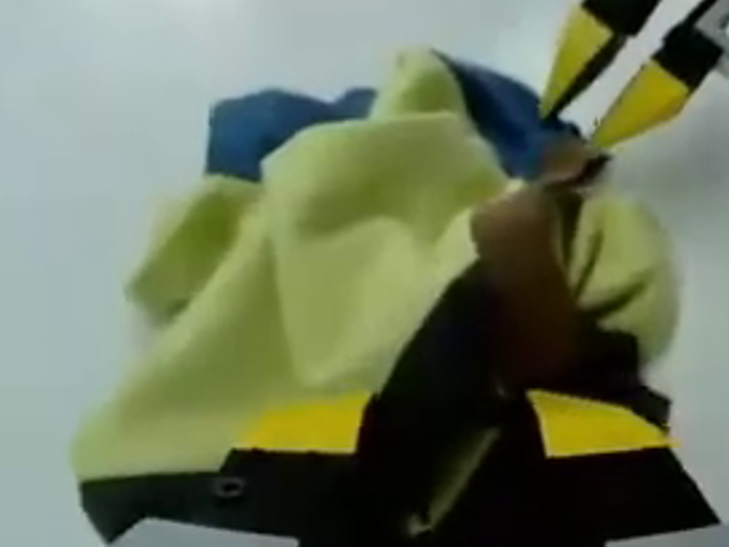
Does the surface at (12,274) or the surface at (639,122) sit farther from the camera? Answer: The surface at (12,274).
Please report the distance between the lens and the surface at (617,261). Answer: 7.1 inches.
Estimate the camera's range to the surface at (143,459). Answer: 5.3 inches.
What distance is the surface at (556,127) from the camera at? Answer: 8.9 inches.
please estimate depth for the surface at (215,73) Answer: 13.7 inches.
